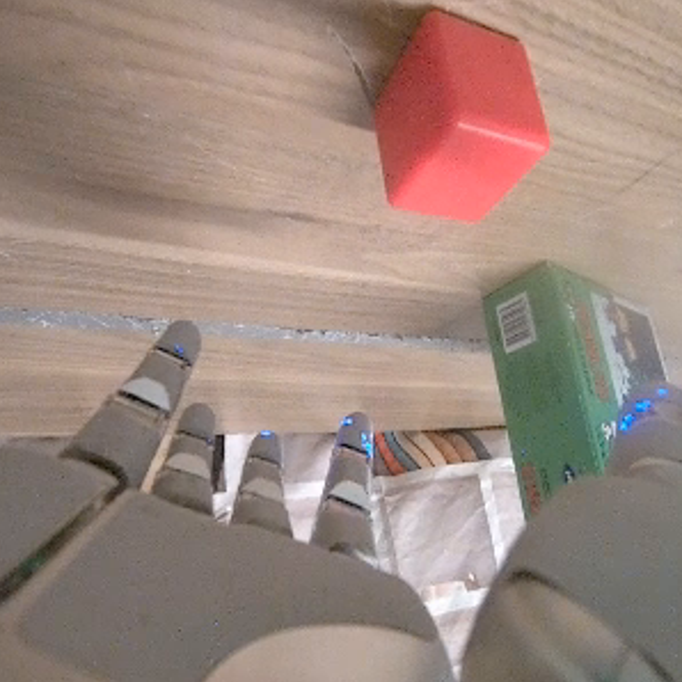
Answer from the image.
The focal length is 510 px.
> If the package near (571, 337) were dragged vertically to the bottom of the photo, would the bottom-right quarter contain it?
Options: yes | no
yes
> In the OpenGL convention, where the camera looks down the negative z axis, which object has the more negative z value, the package or the toy?
Options: the toy | the package
the package
> If the arm must approach the toy from the side without crossing over the package in the image, should it come from the right or left?
Options: right | left
left
> Would lifting the toy straight up in the picture leave it on the left side of the image?
Options: no | yes
no
